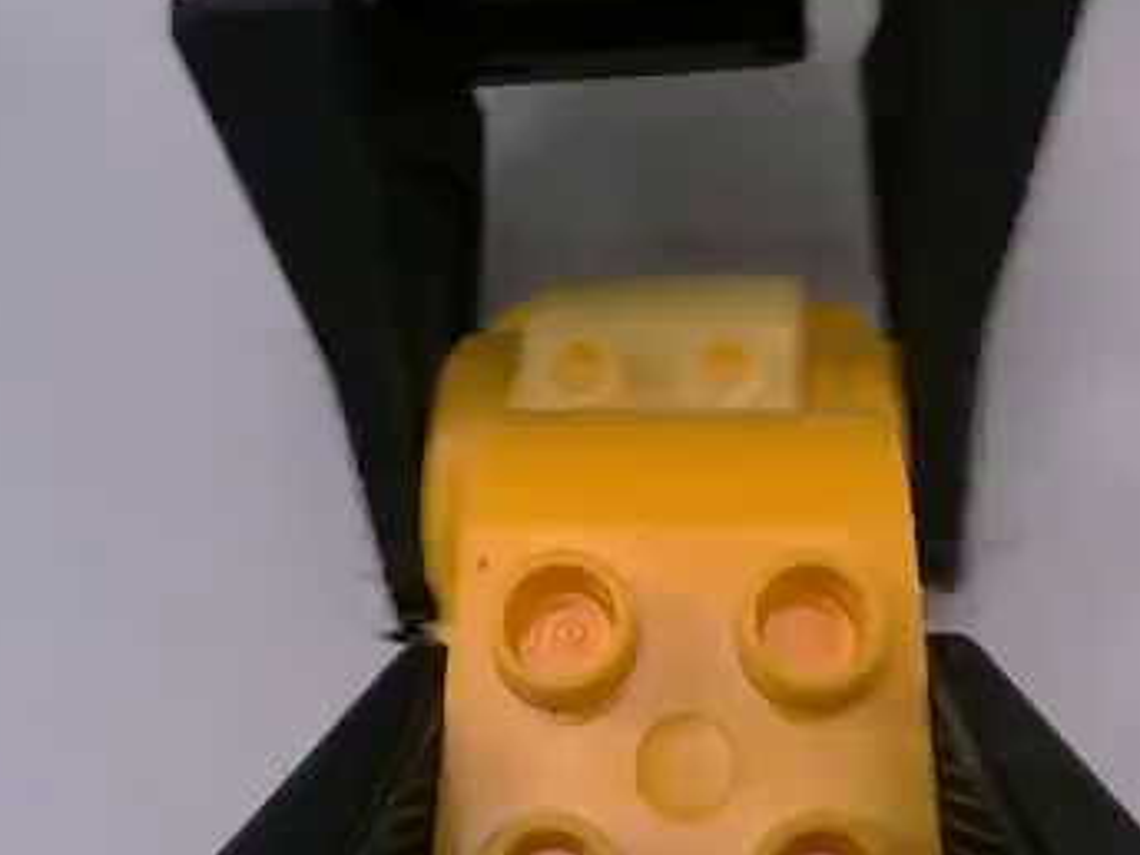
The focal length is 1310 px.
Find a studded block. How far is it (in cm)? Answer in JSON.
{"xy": [684, 687], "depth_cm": 8.5}
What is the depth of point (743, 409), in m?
0.115
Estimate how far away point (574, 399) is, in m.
0.117
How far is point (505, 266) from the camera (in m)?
0.206
